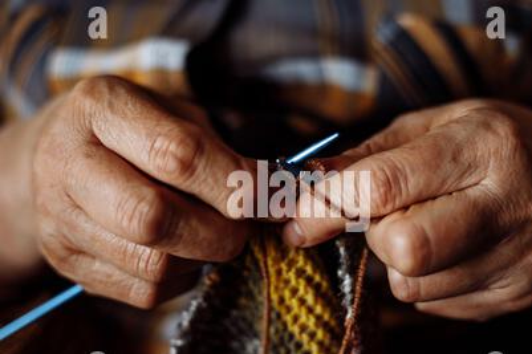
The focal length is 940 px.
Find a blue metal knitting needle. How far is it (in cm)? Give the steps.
Location: (312, 149)
Opposite edges: (287, 162), (338, 133)
Size in pixels = sqrt((338 - 287)^2 + (162 - 133)^2) = 59 px
True size ≈ 2.7 cm
Distance = focal length * true size / size in pixels = 940 * 2.7 / 59 = 43.0 cm
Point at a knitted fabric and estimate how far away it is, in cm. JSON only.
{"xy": [273, 325], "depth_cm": 47.9}
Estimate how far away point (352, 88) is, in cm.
58.8
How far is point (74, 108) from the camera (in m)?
0.449
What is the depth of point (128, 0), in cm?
60.6
